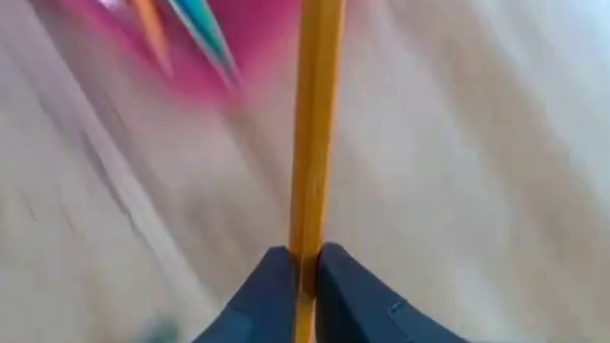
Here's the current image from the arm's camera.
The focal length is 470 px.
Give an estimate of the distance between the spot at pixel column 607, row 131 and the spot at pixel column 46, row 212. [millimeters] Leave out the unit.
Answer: 243
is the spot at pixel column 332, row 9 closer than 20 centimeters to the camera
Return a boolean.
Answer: True
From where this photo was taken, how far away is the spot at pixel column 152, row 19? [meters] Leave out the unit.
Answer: 0.200
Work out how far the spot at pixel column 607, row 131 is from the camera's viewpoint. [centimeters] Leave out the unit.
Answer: 21.5
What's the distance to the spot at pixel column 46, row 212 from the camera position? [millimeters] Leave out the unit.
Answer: 186
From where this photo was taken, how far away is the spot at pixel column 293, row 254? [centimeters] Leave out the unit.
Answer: 9.7
